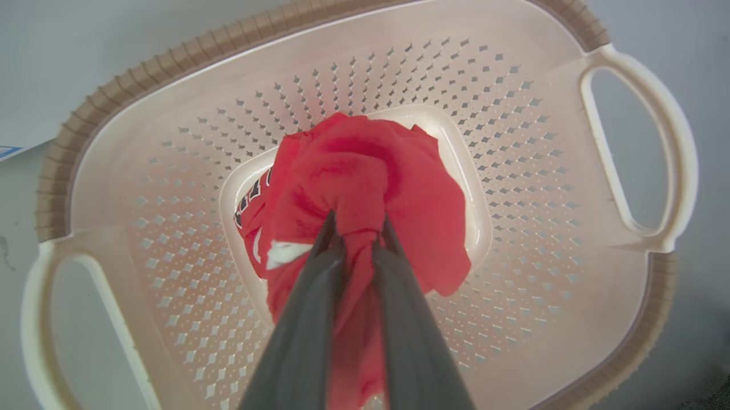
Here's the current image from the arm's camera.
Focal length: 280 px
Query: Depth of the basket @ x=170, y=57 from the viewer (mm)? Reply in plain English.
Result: The basket @ x=170, y=57 sits 125 mm from the camera.
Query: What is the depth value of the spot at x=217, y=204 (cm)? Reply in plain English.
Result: The spot at x=217, y=204 lies at roughly 23.1 cm from the camera.
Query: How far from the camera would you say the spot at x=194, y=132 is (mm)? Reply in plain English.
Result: Looking through the camera, the spot at x=194, y=132 is about 174 mm away.
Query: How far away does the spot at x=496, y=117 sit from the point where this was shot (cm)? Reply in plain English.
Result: In camera coordinates, the spot at x=496, y=117 has a depth of 25.1 cm.
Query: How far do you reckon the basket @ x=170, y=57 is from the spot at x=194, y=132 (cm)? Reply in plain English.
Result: The Euclidean distance from the basket @ x=170, y=57 to the spot at x=194, y=132 measures 5.7 cm.
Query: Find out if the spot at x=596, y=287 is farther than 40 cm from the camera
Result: nope
